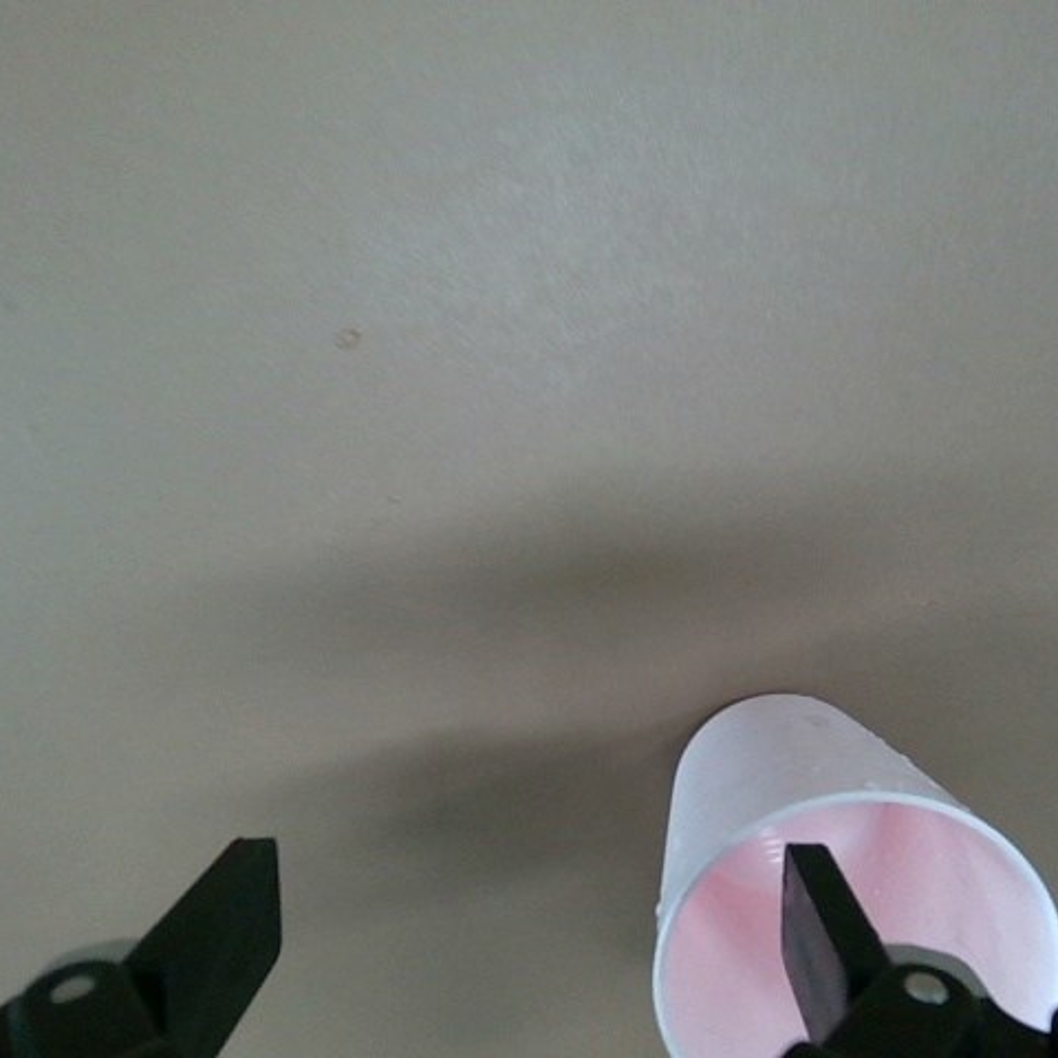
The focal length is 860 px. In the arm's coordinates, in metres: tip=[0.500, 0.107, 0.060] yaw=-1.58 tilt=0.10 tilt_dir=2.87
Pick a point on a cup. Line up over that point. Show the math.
Cup: pixel (781, 772)
Where the gripper would land: (558, 718)
Gap right in the picture ≈ 0.049 m
Gap up in the picture ≈ 0.012 m, ignoring height (the point only appears below the landing spot because of the viewpoint)
Picture right, in the arm's axes = (cos(yaw), sin(yaw)) = (cos(-1.58), sin(-1.58)) = (-0.009, -1.000)
Picture up, in the arm's axes = (-sin(yaw), cos(yaw)) = (1.000, -0.009)
Move = gap right × picture right + gap up × picture up = 0.049 × (-0.009, -1.000) + 0.012 × (1.000, -0.009) = (0.012, -0.049) m
Goal = tip + move = (0.500, 0.107) + (0.012, -0.049) = (0.512, 0.058) m
Length of the move = √(0.012² + (-0.049)²) = 0.050 m
Lined up to begin with (within 0.02 m)? 0.050 ≥ 0.02, so no
